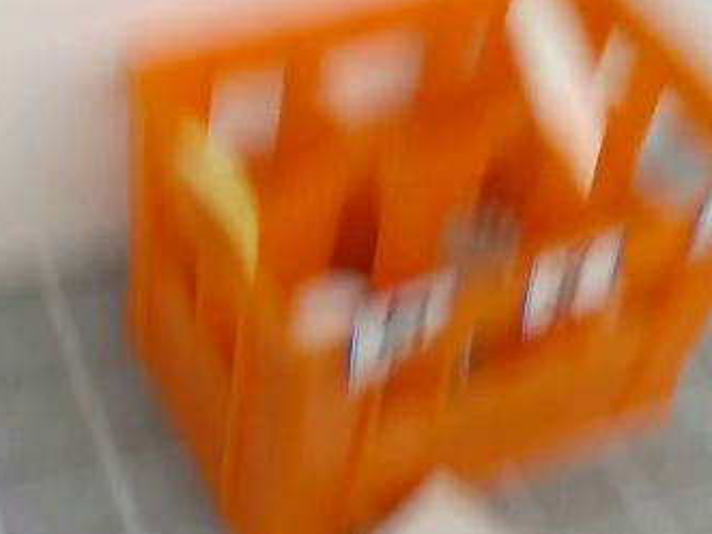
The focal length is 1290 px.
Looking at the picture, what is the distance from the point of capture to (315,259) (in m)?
0.468

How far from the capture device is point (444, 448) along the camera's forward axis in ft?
1.592

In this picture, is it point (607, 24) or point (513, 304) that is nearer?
point (513, 304)

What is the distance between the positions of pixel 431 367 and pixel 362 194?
6.7 centimetres

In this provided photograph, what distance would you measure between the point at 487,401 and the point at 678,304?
83 millimetres

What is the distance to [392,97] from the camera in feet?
1.864

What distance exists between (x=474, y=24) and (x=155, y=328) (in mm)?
176

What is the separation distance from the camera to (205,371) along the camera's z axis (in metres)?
0.460

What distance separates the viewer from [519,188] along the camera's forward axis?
0.504m

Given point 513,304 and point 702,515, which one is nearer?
point 513,304

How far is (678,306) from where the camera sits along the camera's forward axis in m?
0.500

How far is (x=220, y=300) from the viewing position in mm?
443

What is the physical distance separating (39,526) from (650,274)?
246 millimetres

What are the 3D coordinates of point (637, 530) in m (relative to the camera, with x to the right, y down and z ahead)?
(0.112, 0.106, 0.526)

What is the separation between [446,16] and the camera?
20.61 inches

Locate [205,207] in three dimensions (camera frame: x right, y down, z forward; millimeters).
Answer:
(-49, -19, 420)

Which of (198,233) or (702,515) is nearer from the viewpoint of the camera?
(198,233)

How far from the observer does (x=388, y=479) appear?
0.478 m

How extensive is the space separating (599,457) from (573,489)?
2.2 cm

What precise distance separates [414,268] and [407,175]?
1.67 inches

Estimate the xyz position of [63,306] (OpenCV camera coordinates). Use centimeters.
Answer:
(-12.7, 1.7, 55.7)
